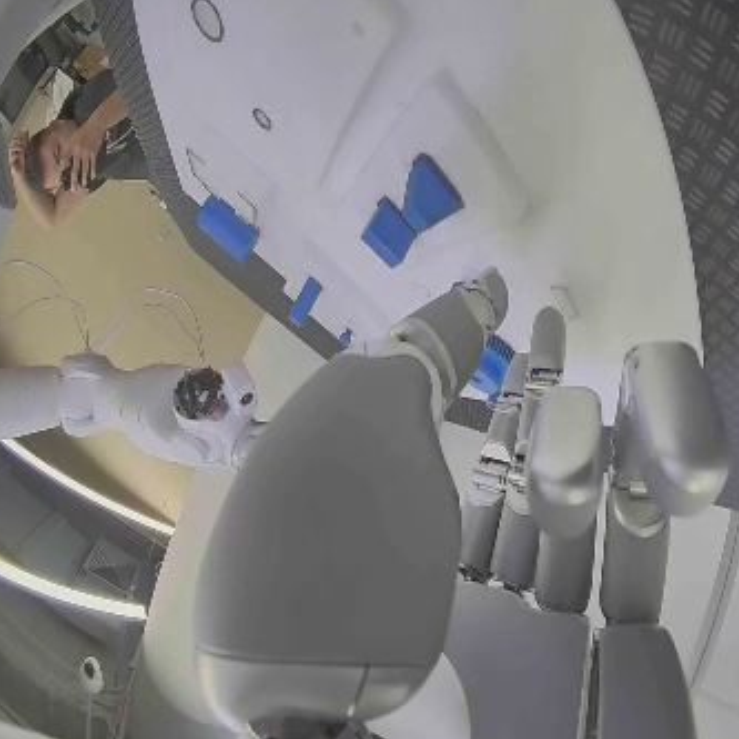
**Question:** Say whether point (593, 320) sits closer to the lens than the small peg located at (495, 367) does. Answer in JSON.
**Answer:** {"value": true}

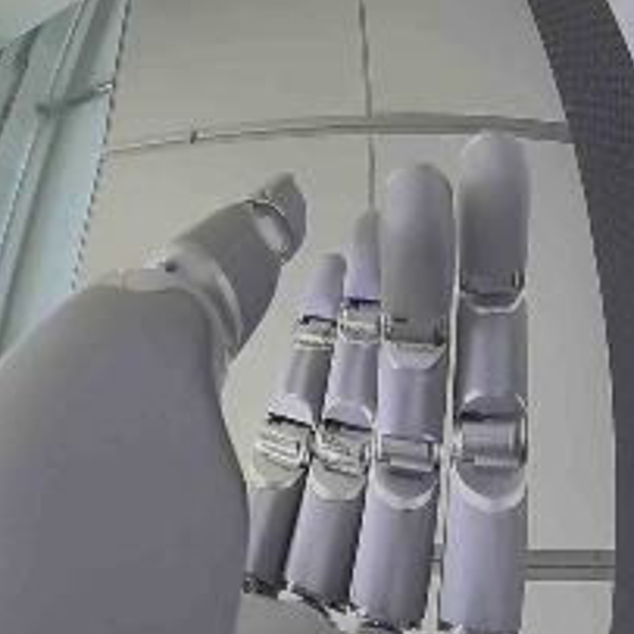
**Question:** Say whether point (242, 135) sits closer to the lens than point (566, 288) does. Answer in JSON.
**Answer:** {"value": false}

